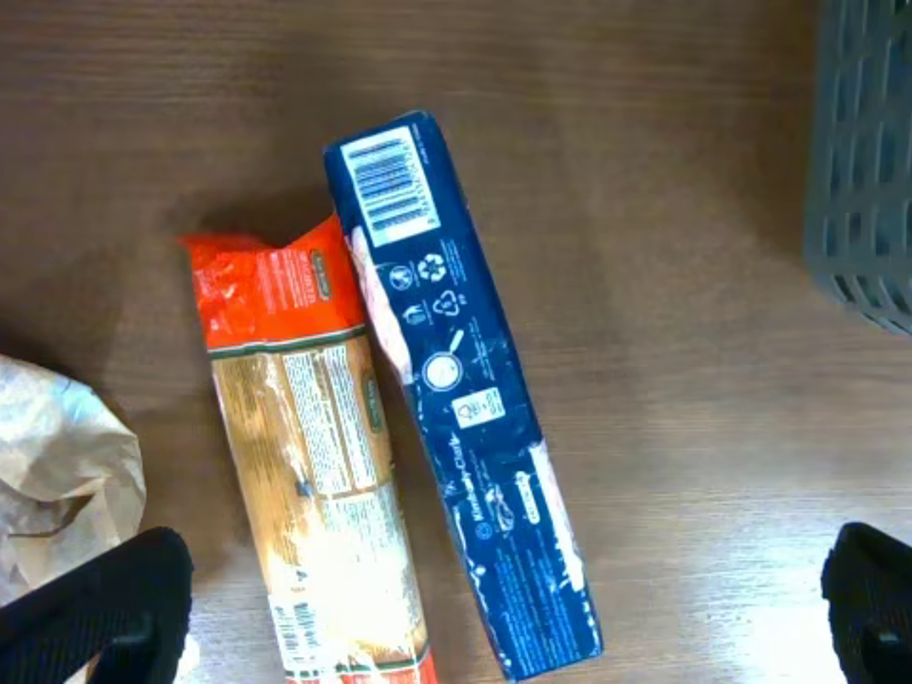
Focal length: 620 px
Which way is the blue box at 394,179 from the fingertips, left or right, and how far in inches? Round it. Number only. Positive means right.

-2

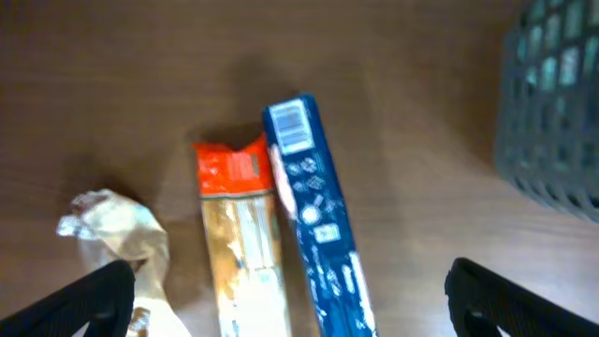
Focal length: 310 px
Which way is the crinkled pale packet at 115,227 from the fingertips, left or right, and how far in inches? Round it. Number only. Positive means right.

-8

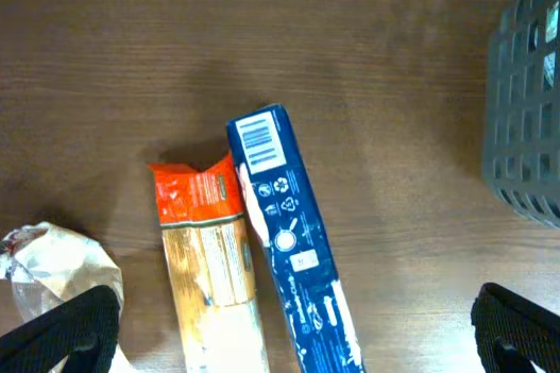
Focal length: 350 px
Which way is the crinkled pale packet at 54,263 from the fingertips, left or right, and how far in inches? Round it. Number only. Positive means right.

-9

